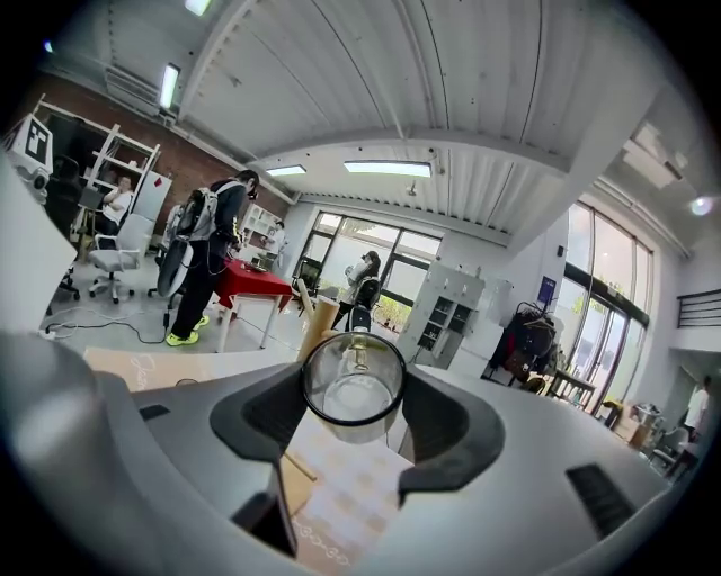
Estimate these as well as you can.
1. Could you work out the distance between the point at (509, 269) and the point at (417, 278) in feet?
5.7
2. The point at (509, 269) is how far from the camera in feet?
7.9
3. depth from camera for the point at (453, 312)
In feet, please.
7.4
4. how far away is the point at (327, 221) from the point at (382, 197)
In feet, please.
6.1
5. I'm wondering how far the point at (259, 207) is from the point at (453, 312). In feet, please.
16.4
